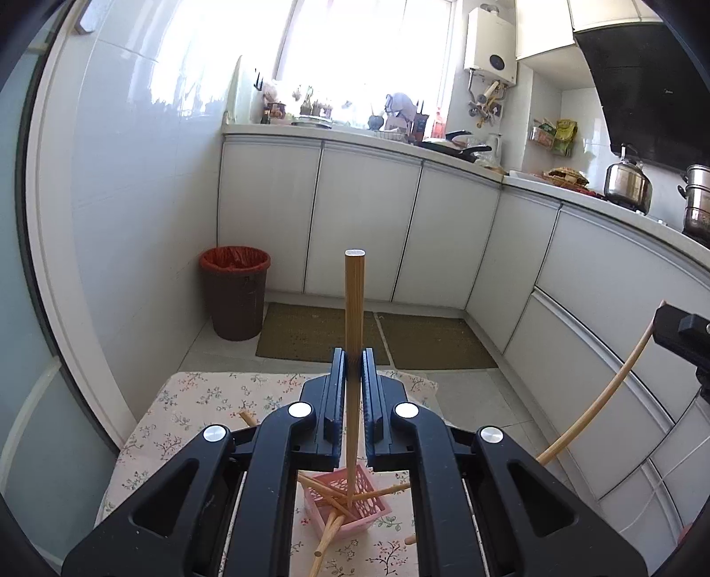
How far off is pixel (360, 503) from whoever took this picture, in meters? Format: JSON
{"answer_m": 0.24}

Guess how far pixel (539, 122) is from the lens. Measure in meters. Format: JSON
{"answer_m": 1.09}

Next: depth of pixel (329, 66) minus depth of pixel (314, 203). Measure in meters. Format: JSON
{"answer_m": 0.25}

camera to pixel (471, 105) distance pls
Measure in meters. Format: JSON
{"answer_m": 1.32}

